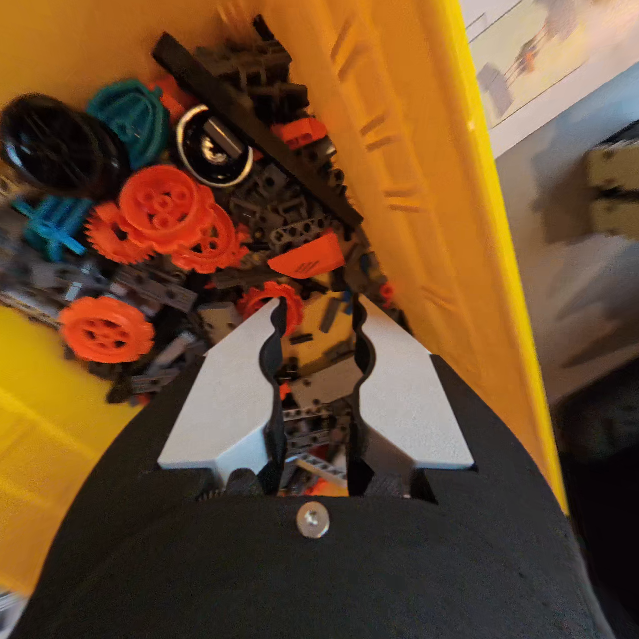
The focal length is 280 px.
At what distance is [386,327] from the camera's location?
0.107 m

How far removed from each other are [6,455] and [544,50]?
31.2 centimetres

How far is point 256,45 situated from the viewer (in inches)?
4.46

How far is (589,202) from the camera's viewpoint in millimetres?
181

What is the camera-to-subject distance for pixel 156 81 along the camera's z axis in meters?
0.117

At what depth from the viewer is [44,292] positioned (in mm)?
138

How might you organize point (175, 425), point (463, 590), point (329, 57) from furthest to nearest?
point (329, 57), point (175, 425), point (463, 590)

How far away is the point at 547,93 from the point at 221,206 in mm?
180

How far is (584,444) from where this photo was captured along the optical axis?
265 mm

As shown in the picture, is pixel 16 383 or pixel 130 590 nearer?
pixel 130 590

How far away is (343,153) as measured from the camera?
0.128m

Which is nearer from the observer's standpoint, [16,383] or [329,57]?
[329,57]

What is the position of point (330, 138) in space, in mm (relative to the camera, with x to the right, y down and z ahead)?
(5, -85, 133)

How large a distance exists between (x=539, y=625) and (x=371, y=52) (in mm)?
122

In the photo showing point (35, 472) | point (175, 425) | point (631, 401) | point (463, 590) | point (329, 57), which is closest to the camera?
point (463, 590)

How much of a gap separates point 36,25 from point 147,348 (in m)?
0.122

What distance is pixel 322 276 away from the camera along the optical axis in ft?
0.573

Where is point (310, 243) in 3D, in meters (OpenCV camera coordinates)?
(-0.005, -0.040, 0.148)

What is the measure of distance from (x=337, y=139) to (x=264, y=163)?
0.117 ft

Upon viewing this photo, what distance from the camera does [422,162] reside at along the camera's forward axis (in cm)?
8.4

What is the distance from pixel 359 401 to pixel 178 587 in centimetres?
5.1

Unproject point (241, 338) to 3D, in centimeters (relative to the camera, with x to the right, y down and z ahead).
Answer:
(-2.8, 0.7, 10.2)
